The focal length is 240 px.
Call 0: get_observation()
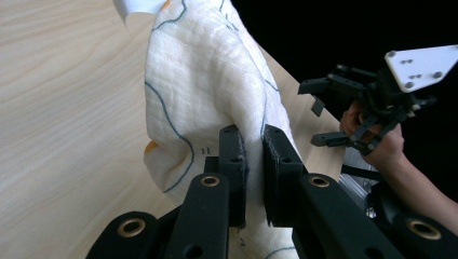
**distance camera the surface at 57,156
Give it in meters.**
Close to 0.196 meters.

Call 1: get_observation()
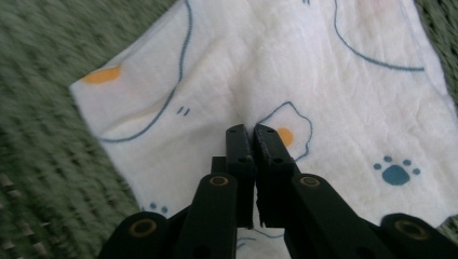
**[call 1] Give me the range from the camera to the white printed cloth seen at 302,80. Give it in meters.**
0.108 meters, roughly.

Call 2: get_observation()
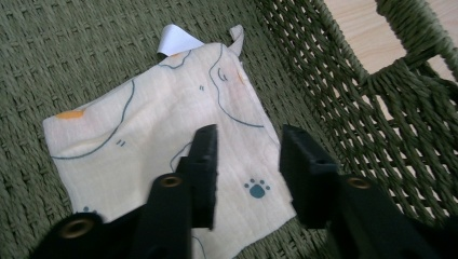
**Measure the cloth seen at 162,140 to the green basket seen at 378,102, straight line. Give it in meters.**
Around 0.149 meters.

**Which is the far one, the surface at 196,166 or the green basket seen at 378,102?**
The green basket seen at 378,102 is deeper.

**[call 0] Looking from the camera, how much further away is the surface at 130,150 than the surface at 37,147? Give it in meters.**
The surface at 130,150 sits 0.039 meters further back.

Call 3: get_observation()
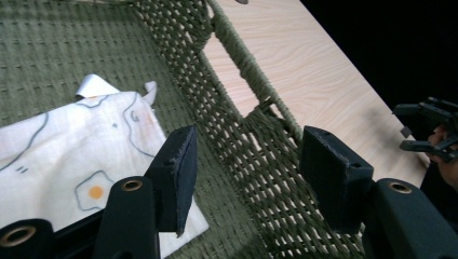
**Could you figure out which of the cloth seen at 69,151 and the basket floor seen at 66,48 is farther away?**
The basket floor is more distant.

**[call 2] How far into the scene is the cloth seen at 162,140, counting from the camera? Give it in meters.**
It's about 0.167 meters away.

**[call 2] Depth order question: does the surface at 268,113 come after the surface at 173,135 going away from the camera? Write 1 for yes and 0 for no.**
1

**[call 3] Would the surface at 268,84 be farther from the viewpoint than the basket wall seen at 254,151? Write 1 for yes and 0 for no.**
0

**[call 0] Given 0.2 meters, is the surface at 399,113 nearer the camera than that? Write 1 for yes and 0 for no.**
0

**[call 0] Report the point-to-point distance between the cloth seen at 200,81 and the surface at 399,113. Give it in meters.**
Just about 0.292 meters.

